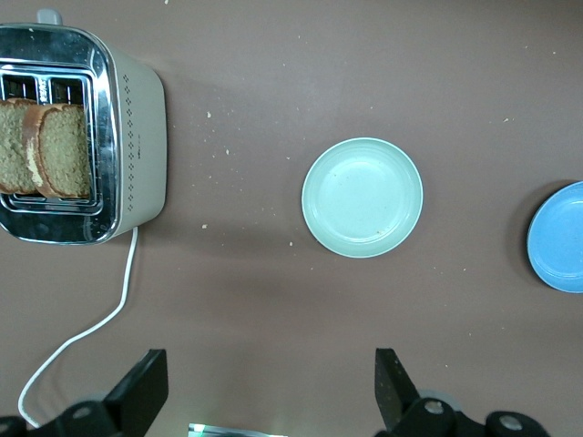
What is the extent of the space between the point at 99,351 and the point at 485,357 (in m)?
0.718

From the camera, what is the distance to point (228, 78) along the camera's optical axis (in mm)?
557

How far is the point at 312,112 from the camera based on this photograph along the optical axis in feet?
1.863

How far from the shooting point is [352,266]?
0.619m

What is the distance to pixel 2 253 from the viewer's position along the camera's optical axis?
0.611 metres

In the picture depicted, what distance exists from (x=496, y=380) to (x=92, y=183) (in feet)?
2.479

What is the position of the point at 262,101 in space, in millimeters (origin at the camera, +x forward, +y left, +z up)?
(564, 51, 194)

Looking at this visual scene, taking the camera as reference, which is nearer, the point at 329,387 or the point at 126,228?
the point at 126,228

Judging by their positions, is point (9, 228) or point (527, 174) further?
point (527, 174)

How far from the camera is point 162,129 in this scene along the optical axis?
544mm

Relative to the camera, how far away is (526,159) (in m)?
0.584

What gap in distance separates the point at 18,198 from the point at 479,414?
32.97 inches

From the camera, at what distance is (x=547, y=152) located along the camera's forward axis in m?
0.582

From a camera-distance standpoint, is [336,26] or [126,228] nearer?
[126,228]

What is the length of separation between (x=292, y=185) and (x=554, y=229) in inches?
18.00

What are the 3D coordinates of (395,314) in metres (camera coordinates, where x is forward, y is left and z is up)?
(0.637, -0.183, -0.167)

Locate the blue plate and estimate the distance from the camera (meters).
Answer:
(557,238), 0.607 meters

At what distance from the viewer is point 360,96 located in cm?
56.3
